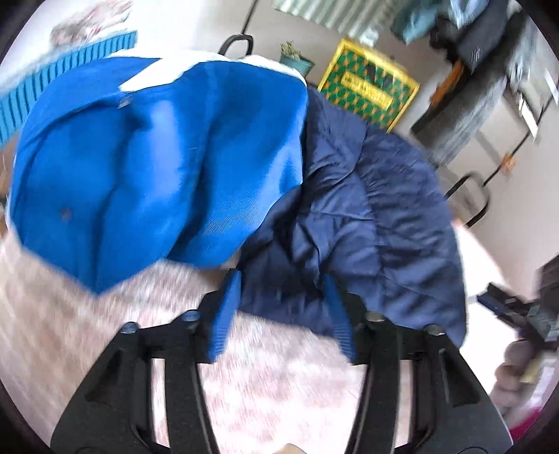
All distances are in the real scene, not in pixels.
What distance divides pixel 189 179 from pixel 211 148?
0.079 ft

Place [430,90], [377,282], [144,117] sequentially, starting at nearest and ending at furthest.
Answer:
[144,117] → [377,282] → [430,90]

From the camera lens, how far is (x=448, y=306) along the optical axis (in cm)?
17.6

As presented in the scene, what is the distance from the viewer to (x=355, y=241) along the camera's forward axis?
0.19 metres

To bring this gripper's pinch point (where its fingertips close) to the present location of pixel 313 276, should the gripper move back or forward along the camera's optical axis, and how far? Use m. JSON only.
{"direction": "forward", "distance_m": 0.030}

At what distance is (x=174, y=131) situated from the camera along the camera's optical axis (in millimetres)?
115

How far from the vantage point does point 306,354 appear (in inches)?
5.79

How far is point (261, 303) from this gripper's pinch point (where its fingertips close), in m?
0.04

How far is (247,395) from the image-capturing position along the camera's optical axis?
11.7cm

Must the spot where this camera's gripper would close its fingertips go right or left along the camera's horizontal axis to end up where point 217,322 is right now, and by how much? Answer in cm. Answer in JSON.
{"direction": "left", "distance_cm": 2.3}

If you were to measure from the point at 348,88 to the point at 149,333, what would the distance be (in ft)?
2.86

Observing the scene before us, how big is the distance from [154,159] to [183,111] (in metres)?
0.04

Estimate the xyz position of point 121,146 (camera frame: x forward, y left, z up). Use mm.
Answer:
(109, 107, 51)

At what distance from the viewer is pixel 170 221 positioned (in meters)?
0.11

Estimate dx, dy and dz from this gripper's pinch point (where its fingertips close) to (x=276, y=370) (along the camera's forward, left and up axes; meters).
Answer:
(0.003, 0.003, -0.076)

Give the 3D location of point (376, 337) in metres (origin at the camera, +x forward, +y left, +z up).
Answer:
(0.064, -0.034, -0.042)

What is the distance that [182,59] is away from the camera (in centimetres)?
17.6

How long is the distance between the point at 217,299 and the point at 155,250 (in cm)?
5.6

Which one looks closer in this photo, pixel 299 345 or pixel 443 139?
pixel 299 345

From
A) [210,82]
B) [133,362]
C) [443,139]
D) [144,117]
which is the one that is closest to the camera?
[133,362]

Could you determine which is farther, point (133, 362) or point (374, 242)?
point (374, 242)

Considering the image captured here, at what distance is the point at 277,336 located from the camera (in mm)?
151

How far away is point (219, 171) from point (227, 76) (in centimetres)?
11.0

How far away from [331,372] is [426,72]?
120.8 centimetres

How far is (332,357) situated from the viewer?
150 mm

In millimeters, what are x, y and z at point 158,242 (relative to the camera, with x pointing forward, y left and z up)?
(111, 71, -12)

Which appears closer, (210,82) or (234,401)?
(234,401)
